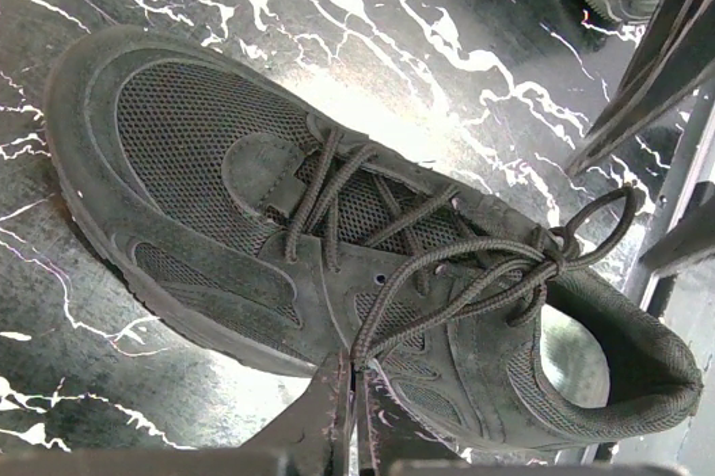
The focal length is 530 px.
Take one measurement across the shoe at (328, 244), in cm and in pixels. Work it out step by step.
Real span ~ 25.1 cm
Endpoints: (52, 152), (695, 366)
Apparent span = sqrt((695 - 52)**2 + (366 - 152)**2) = 678 px
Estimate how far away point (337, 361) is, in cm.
13.7
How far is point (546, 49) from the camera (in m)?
0.333
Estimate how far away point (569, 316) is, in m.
0.253
